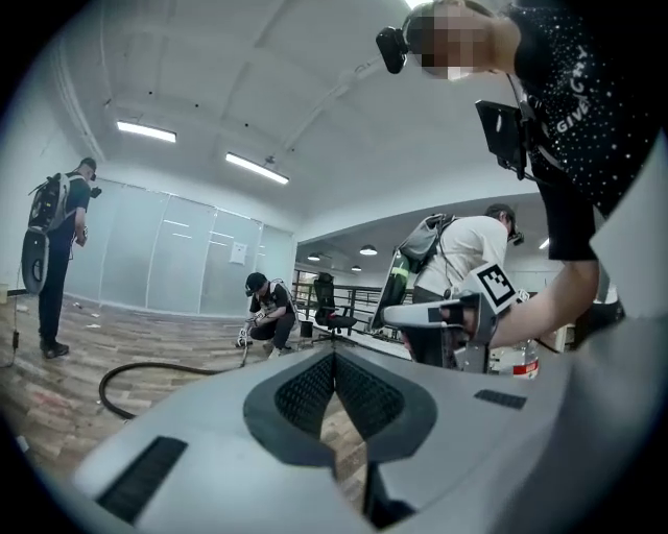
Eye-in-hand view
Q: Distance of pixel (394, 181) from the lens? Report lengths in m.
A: 2.57 meters
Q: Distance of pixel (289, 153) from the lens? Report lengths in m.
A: 3.06 meters
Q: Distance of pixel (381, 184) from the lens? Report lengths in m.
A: 2.77 meters
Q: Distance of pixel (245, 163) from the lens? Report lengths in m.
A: 2.31 meters
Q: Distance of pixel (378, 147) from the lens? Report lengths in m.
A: 2.77 meters
